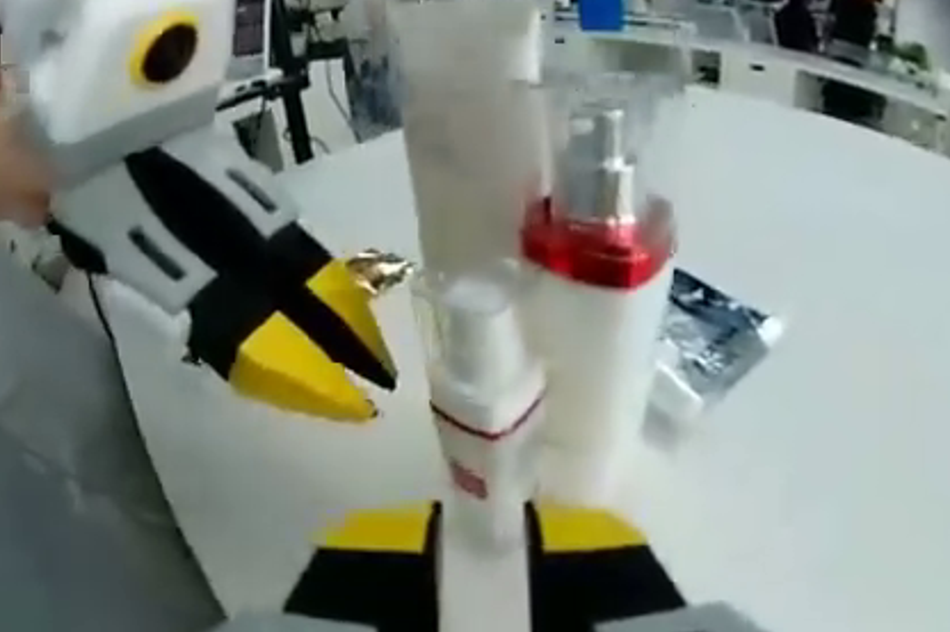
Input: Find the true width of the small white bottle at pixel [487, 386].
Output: 1.2 inches
